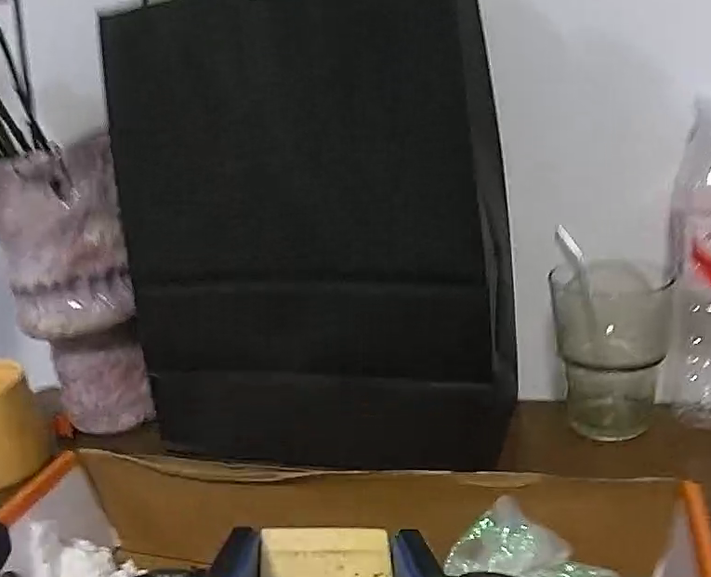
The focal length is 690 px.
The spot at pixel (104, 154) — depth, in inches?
Its depth is about 19.5 inches.
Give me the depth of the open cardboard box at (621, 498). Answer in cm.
28.3 centimeters or so.
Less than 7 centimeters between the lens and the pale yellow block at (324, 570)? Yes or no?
no
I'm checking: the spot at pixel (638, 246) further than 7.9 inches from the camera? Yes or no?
yes
